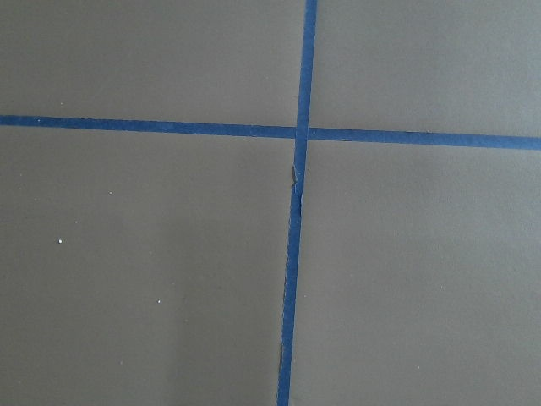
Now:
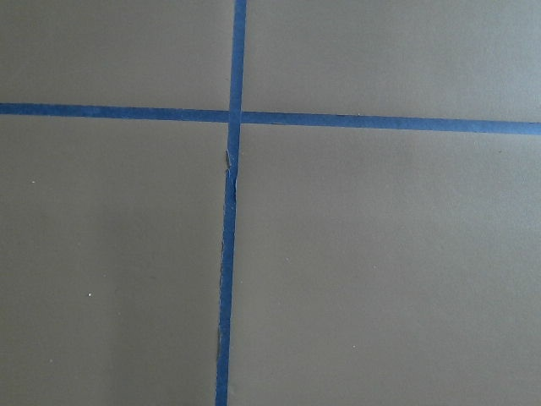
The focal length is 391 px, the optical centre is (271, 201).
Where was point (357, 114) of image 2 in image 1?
[427, 131]
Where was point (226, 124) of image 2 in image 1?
[293, 140]
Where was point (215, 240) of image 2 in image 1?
[280, 254]
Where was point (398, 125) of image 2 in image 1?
[469, 143]
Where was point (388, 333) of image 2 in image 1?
[455, 356]
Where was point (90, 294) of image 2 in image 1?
[159, 301]
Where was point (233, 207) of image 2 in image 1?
[298, 222]
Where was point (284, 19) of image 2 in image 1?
[353, 37]
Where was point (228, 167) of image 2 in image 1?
[294, 183]
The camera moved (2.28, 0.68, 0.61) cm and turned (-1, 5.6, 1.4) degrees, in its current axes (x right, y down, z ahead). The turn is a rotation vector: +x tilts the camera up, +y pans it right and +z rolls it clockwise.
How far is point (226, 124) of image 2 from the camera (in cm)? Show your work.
In image 1: (293, 140)
Lens distortion: small
Corrected for the turn = (293, 140) rotated by (1, -5.6, -1.4) degrees = (253, 133)
Shift in x = 253 - 226 = 27 px
Pixels from centre = 253 - 271 = -18 px
Depth = (focal length × move right - pixels from centre × move ahead) / shift = (391 × 2.28 - (-18) × 0.61) / 27 = (891.48 - (-10.98)) / 27 = 902.46 / 27 = 33.4 cm
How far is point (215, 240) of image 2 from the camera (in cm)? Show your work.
In image 1: (280, 254)
Lens distortion: small
Corrected for the turn = (280, 254) rotated by (1, -5.6, -1.4) degrees = (243, 247)
Shift in x = 243 - 215 = 28 px
Pixels from centre = 243 - 271 = -28 px
Depth = (focal length × move right - pixels from centre × move ahead) / shift = (391 × 2.28 - (-28) × 0.61) / 28 = (891.48 - (-17.08)) / 28 = 908.56 / 28 = 32.4 cm
